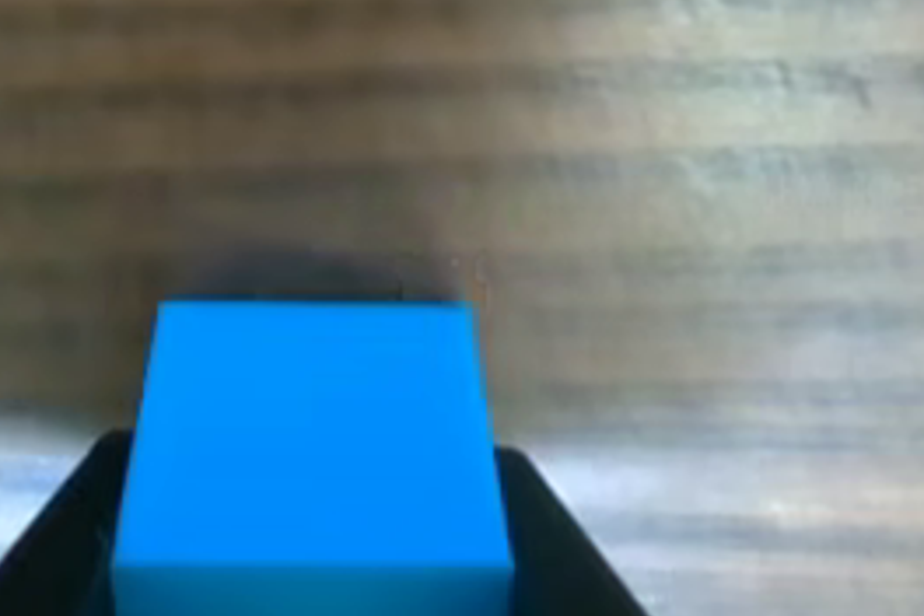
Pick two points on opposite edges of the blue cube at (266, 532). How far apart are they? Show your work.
Actual size ≈ 2.6 cm
Edges: (120, 532), (505, 532)
Size in pixels = 505 - 120 = 385 px
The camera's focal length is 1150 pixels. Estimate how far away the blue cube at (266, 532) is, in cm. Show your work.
Distance from the camera = focal length × actual size / size in pixels = 1150 × 2.6 / 385 = 7.8 cm
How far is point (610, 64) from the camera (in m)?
0.09
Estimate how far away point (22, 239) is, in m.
0.10
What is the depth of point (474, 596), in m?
0.07
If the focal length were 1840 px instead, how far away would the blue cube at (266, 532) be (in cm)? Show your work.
Distance from the camera = focal length × actual size / size in pixels = 1840 × 2.6 / 385 = 12.4 cm
